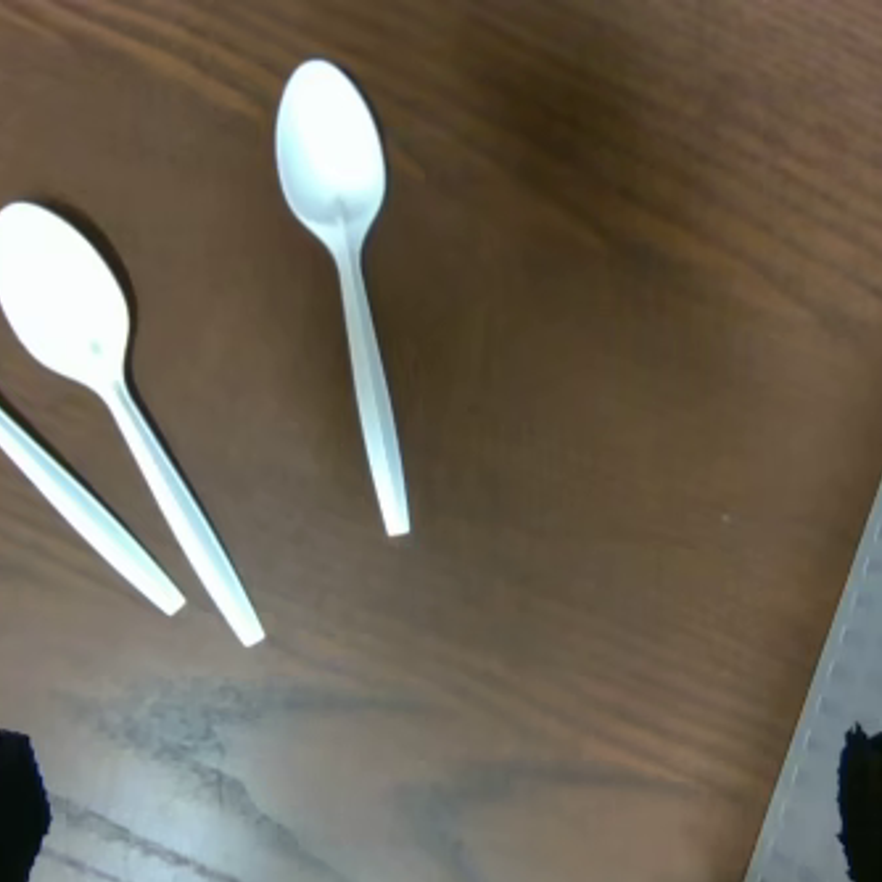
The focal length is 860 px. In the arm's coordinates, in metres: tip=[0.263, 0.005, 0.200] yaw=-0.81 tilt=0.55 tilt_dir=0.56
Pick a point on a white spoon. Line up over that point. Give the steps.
White spoon: pixel (328, 130)
Where the gripper would land: (352, 622)
Gap right in the image ≈ -0.012 m
Gap up in the image ≈ 0.173 m
Image right, in the arm's axes = (cos(yaw), sin(yaw)) = (cos(-0.81), sin(-0.81)) = (0.689, -0.724)
Image up, in the arm's axes = (-sin(yaw), cos(yaw)) = (0.724, 0.689)
Move = gap right × image right + gap up × image up = -0.012 × (0.689, -0.724) + 0.173 × (0.724, 0.689) = (0.117, 0.128) m
Target = tip + move = (0.263, 0.005) + (0.117, 0.128) = (0.380, 0.133) m
Distance to move = √(0.117² + 0.128²) = 0.173 m
Lined up already (within 0.02 m)? 0.173 ≥ 0.02, so no
